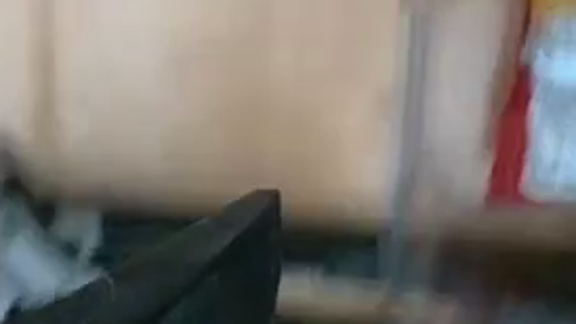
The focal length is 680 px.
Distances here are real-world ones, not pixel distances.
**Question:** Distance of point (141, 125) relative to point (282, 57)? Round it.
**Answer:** 7 cm.

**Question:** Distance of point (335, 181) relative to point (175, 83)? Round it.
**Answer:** 8 cm.

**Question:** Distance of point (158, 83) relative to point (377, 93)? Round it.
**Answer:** 10 cm.

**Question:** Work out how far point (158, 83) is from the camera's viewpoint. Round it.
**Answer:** 31 cm.

